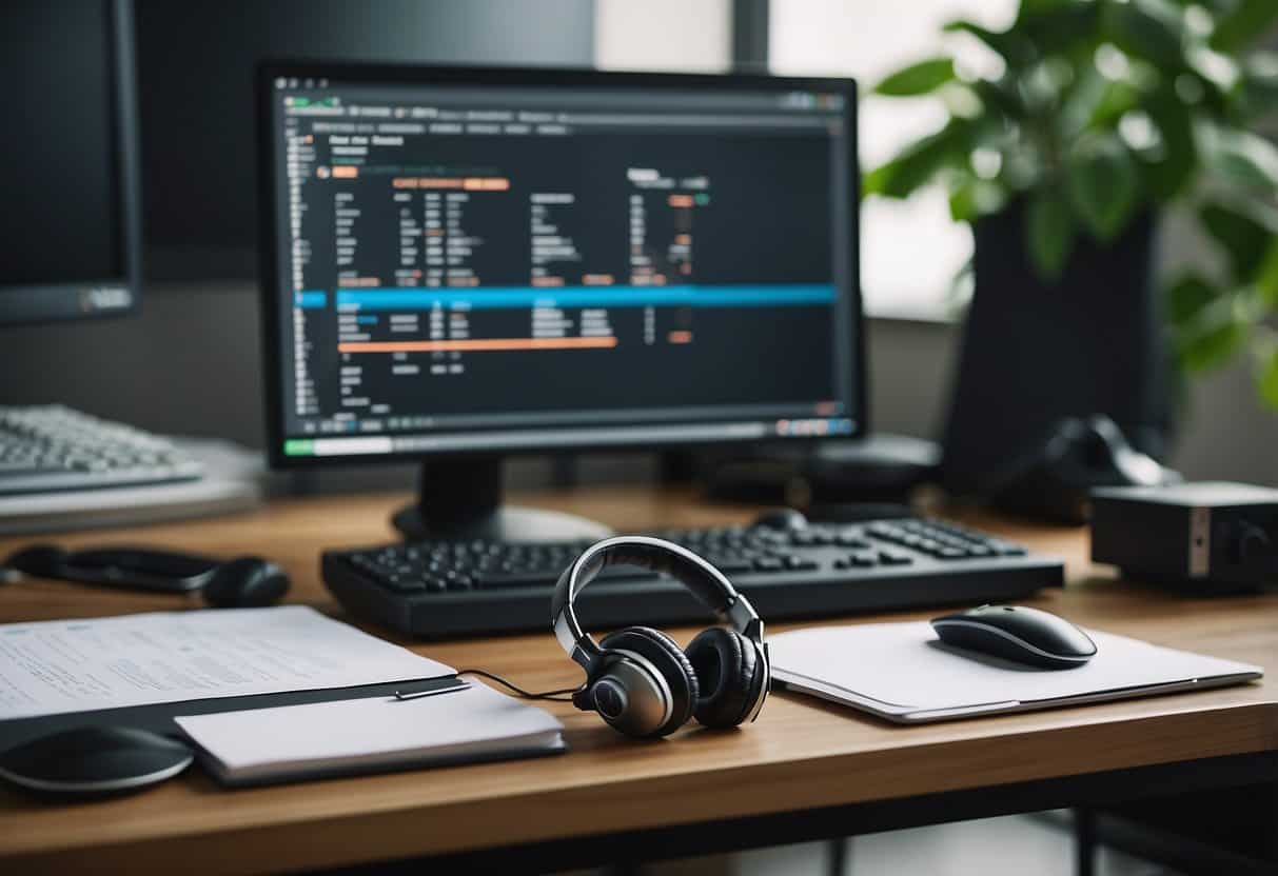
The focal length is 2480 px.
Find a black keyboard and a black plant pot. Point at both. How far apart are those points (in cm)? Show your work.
Black keyboard: pixel (649, 595), depth ~ 158.5 cm
Black plant pot: pixel (1055, 352), depth ~ 220.9 cm
Offset in the image plane ~ 40.5 cm
Depth offset = 220.9 - 158.5 = 62.4 cm
Distance = sqrt(offset in the image plane**2 + depth offset**2) = sqrt(40.5**2 + 62.4**2) = 74.4 cm
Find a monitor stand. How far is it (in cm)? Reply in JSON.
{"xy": [484, 510], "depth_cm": 184.5}
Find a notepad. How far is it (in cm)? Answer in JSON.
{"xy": [976, 679], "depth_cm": 143.8}
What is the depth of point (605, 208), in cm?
181.6
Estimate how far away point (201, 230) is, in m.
1.97
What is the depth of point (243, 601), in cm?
163.2
